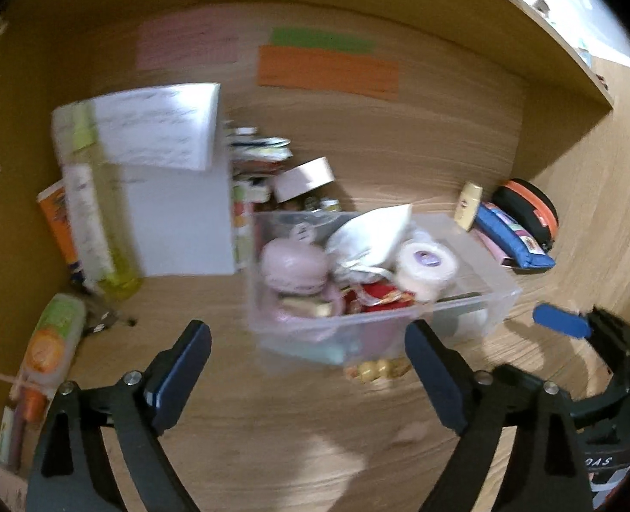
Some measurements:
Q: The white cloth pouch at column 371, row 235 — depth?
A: Roughly 25.6 centimeters from the viewpoint.
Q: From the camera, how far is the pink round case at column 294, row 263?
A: About 22.1 centimeters.
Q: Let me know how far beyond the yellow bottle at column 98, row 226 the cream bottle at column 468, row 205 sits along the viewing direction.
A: The cream bottle at column 468, row 205 is 22.6 centimeters farther back.
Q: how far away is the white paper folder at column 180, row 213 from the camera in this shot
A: About 25.4 centimeters from the camera.
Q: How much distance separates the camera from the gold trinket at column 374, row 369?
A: Estimated at 20.4 centimeters.
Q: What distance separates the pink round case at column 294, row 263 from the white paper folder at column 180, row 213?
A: Approximately 14.0 centimeters.
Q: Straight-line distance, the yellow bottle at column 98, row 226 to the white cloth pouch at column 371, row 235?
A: That's roughly 27.5 centimeters.
